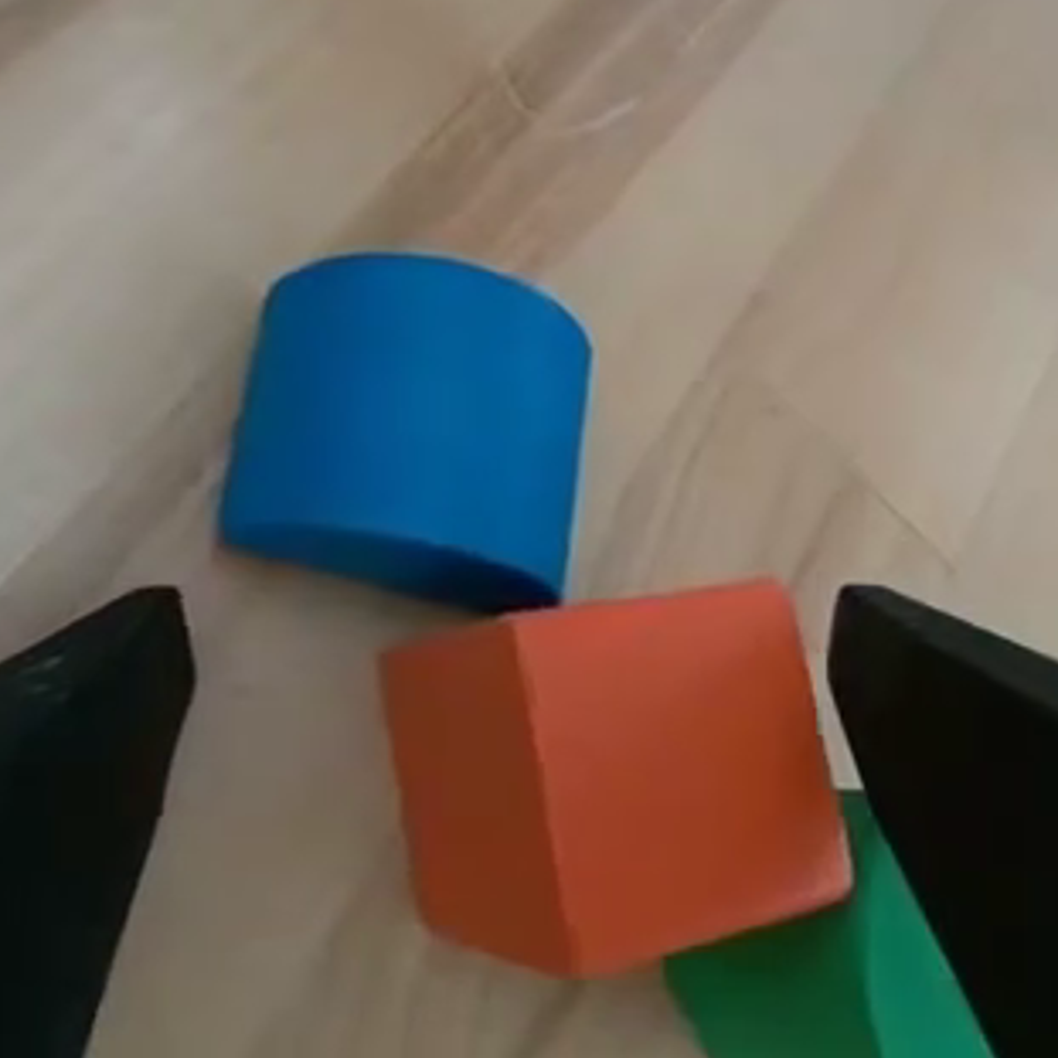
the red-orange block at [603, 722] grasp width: 0.039m
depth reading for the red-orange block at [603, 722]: 0.091m
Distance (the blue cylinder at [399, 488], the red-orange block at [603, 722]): 0.026m
